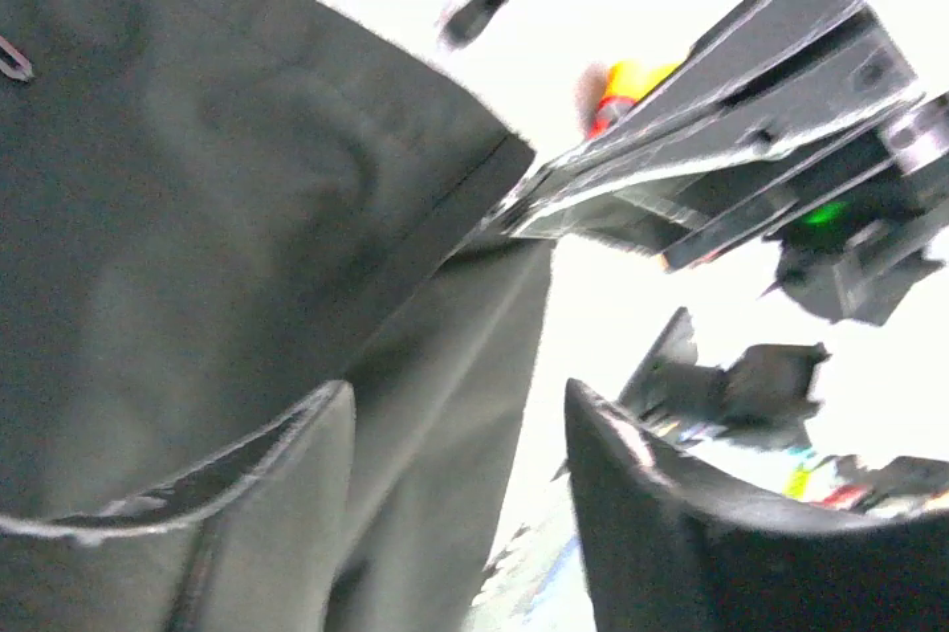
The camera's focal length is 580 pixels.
tool tip to the zipper seen at (5,58) along axis = 0.108 m
lateral move to align with the zipper seen at (5,58) = left by 0.150 m
